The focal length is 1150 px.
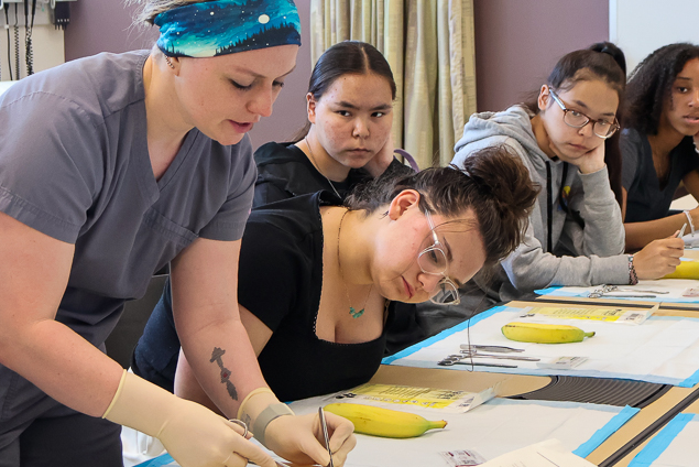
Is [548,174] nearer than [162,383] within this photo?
No

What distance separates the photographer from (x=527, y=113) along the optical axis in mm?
2756

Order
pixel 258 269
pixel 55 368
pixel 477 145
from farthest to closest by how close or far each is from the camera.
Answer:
pixel 477 145, pixel 258 269, pixel 55 368

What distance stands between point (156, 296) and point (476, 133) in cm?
90

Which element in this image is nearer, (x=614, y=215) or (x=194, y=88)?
(x=194, y=88)

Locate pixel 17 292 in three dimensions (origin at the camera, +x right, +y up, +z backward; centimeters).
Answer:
(-37, -7, -125)

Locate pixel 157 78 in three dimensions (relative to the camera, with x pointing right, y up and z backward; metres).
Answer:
(-0.23, 0.19, -1.39)

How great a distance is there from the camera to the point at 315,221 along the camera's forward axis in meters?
1.84

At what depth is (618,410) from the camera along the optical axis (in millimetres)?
1653

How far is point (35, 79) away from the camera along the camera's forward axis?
1.34 m

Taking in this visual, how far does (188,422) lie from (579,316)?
3.81 feet

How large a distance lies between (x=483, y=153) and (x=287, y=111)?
3513 millimetres

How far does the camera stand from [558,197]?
2843 mm

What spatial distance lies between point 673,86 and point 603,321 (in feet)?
4.38

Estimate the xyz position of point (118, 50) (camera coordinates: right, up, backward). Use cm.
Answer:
(-112, 89, -548)

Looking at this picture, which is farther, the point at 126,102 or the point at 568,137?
the point at 568,137

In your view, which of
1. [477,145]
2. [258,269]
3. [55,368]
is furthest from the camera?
[477,145]

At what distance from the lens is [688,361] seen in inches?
75.6

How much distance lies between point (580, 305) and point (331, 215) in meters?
0.74

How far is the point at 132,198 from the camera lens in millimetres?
1422

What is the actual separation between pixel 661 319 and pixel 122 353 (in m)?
1.02

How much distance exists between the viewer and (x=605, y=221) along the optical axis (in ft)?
9.31

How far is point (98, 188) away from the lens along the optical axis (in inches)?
53.3
